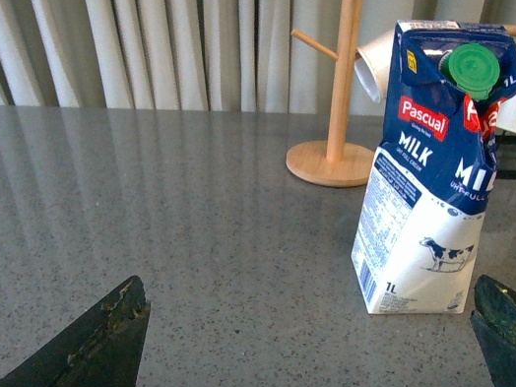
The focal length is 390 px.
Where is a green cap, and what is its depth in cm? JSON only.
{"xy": [472, 67], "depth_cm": 21.9}
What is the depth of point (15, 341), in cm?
26.6
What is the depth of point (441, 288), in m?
0.27
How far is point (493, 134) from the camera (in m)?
0.21
